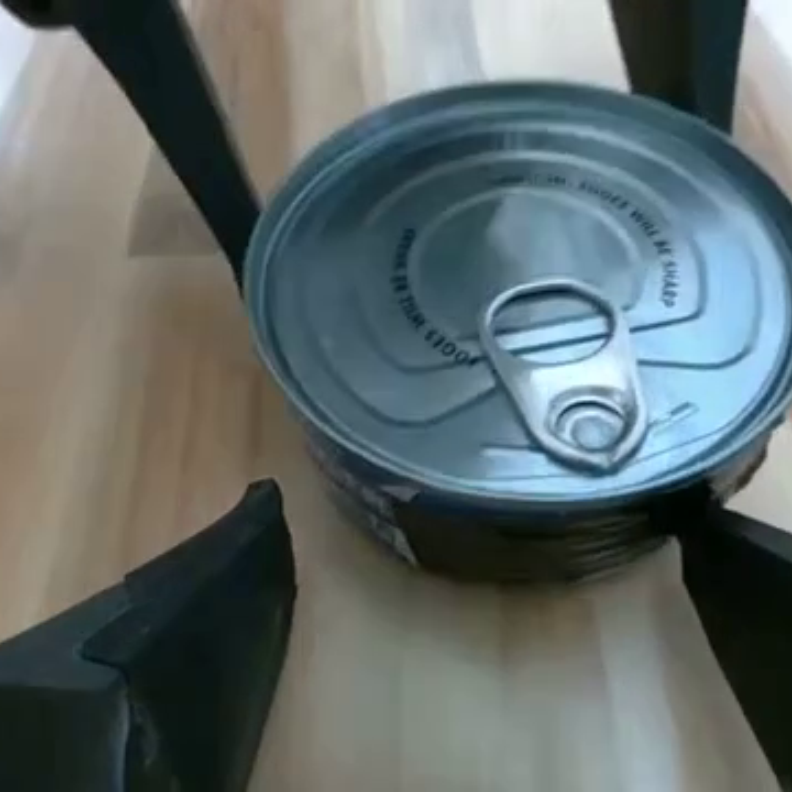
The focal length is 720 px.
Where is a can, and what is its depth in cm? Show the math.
Pixel: (535, 293)
Edges: (309, 434), (781, 192)
Apparent size = sqrt((781 - 309)^2 + (434 - 192)^2) = 530 px
True size: about 7.6 cm
Distance from the camera = focal length * true size / apparent size = 720 * 7.6 / 530 = 10.3 cm
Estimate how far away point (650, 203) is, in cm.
10.7
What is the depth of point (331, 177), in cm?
11.1
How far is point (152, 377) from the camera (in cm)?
14.7
